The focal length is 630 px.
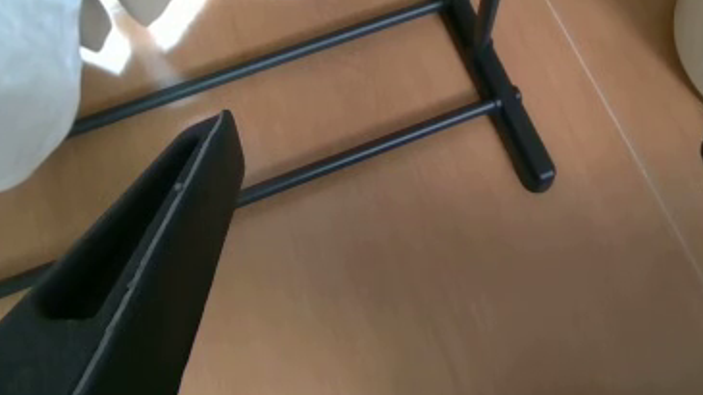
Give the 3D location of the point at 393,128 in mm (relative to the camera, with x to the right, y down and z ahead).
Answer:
(56, -92, 819)

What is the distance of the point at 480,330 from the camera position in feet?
2.408

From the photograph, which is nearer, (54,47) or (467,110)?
(54,47)

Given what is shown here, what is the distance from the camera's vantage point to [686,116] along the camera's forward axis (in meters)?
0.789

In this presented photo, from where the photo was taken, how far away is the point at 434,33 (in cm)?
85.6

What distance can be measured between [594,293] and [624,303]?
3.8 centimetres

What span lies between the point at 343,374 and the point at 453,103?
366mm

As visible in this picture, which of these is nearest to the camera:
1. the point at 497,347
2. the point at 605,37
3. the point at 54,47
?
the point at 54,47

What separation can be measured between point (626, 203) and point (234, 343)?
19.82 inches

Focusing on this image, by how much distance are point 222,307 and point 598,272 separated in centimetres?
44.7

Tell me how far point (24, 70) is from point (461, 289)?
501mm

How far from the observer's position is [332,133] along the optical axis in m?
0.823

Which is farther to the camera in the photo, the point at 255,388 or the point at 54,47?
the point at 255,388

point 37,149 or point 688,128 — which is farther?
point 688,128

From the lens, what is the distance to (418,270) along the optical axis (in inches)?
29.97

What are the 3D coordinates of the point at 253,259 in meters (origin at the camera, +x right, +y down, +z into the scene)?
(-0.116, 0.072, 0.784)

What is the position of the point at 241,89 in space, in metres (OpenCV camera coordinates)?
(-0.144, -0.145, 0.854)

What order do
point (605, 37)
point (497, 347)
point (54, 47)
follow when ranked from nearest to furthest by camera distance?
point (54, 47), point (497, 347), point (605, 37)

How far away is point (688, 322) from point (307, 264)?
0.459 m

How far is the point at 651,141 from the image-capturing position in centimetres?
78.3

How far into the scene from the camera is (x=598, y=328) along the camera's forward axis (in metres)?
0.721

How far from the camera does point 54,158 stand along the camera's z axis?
84.3 centimetres

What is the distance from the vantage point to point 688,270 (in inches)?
28.74
